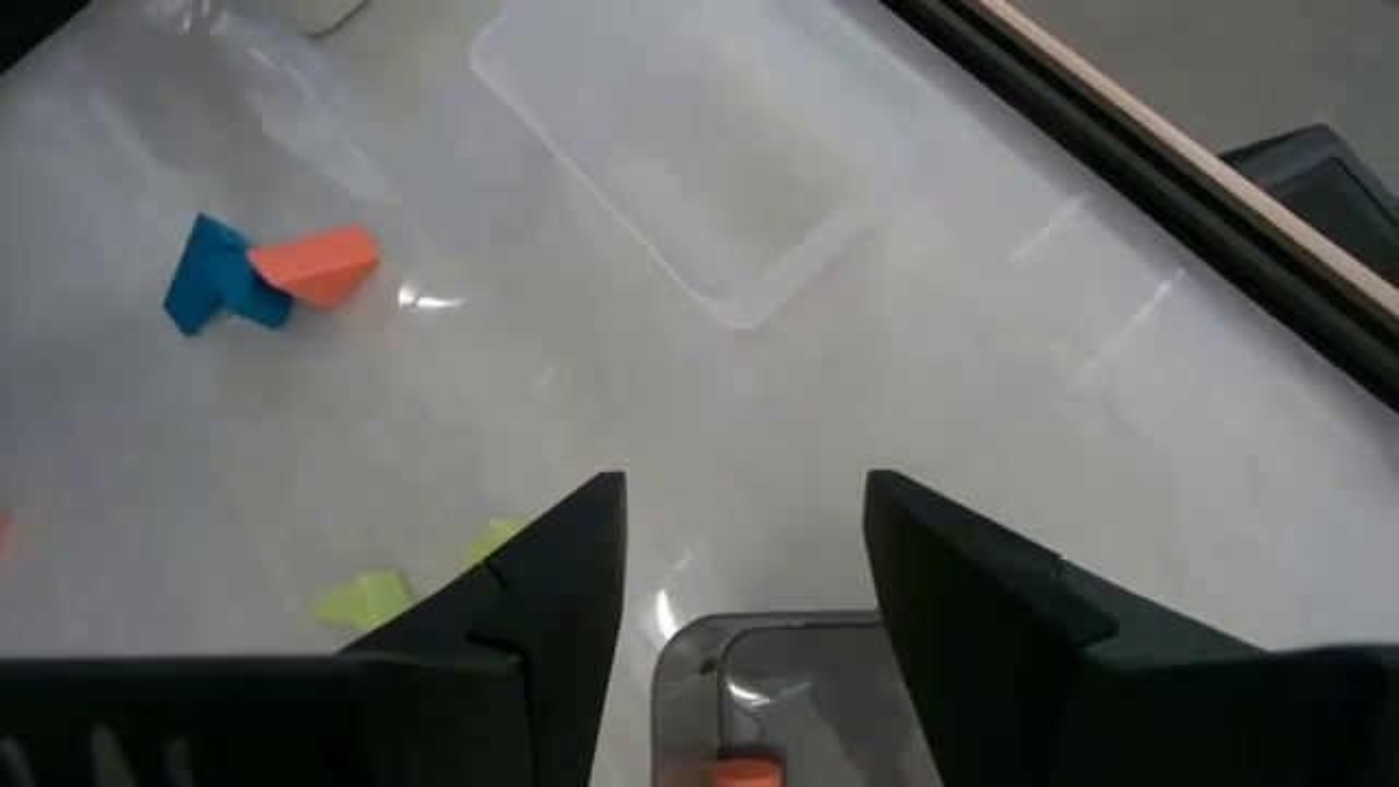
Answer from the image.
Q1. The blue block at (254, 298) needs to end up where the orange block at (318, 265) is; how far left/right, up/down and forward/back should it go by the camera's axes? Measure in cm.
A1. Right 3.6 cm, up 1.6 cm, back 0.6 cm.

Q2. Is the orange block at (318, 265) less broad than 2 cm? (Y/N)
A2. N.

